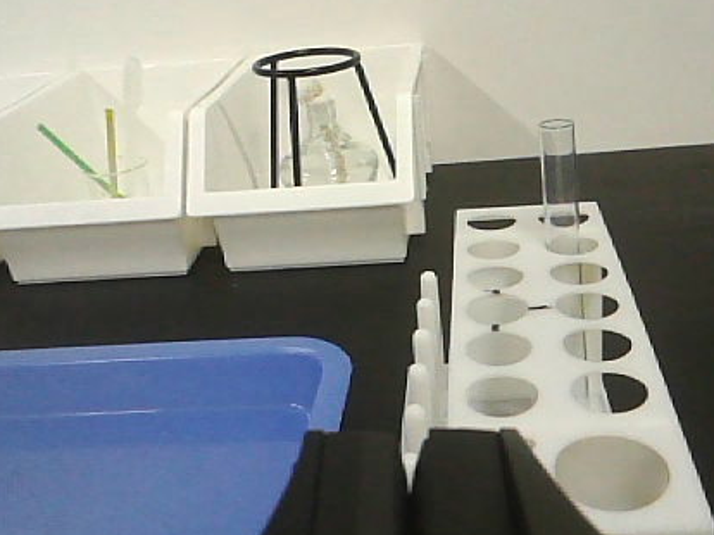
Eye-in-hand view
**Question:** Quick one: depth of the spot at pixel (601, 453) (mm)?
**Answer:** I'd say 241 mm.

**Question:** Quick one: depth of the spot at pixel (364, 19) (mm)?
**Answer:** I'd say 737 mm.

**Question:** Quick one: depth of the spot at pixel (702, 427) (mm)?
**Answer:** I'd say 392 mm.

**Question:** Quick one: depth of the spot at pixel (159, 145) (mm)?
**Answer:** I'd say 788 mm.

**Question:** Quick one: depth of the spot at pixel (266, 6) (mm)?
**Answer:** I'd say 741 mm.

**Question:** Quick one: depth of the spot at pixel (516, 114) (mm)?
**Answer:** I'd say 759 mm.

